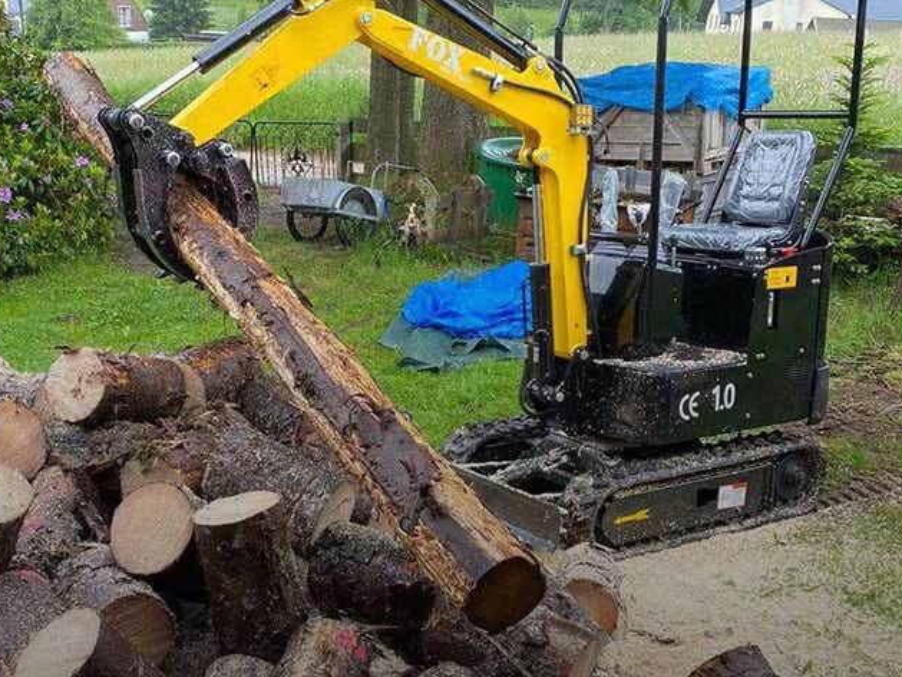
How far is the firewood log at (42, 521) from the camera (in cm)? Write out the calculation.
Edges: (68, 472), (40, 573)
True size ~ 37.9 cm
Size in the image = sqrt((68 - 40)**2 + (573 - 472)**2) = 105 px
Focal length ~ 1190 px
Distance = focal length * true size / size in the image = 1190 * 37.9 / 105 = 429.5 cm
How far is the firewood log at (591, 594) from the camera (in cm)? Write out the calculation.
Edges: (562, 552), (622, 620)
True size ~ 35.2 cm
Size in the image = sqrt((622 - 562)**2 + (620 - 552)**2) = 91 px
Distance = focal length * true size / size in the image = 1190 * 35.2 / 91 = 460.3 cm
